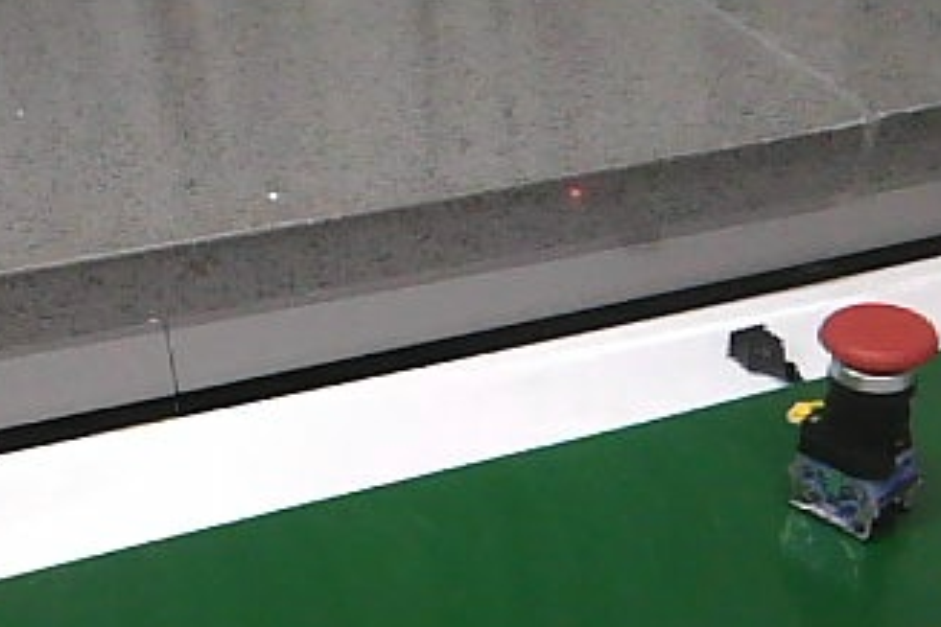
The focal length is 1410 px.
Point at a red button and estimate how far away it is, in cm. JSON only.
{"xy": [876, 337], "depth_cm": 46.9}
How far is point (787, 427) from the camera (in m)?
0.559
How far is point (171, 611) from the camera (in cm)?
48.7
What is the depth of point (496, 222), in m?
0.702
